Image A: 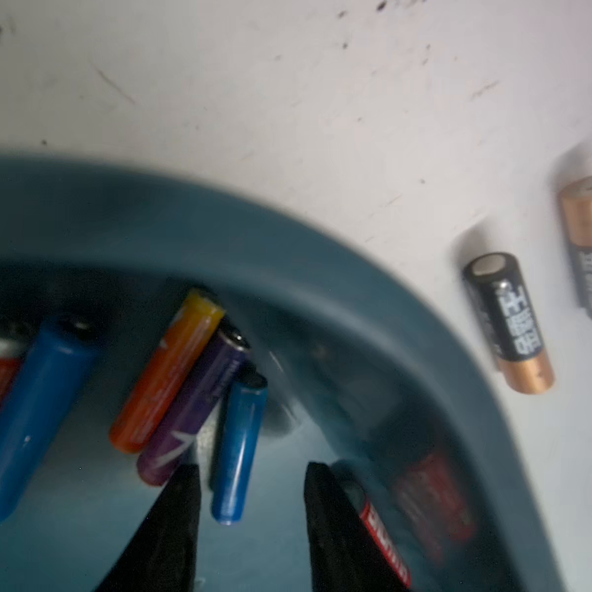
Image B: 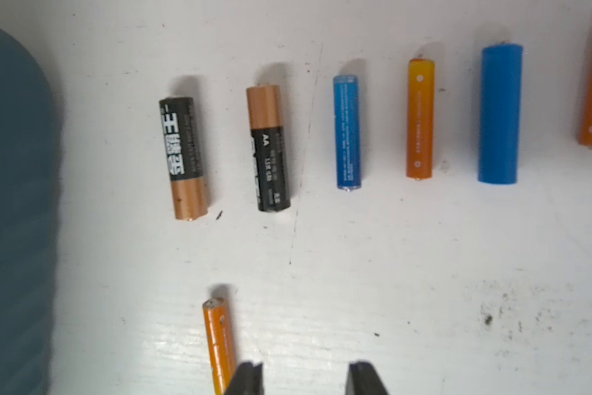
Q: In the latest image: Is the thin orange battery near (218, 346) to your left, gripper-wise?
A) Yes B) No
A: A
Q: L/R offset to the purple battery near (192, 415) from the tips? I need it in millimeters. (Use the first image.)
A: left by 17 mm
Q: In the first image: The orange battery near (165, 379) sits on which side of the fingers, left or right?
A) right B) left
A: B
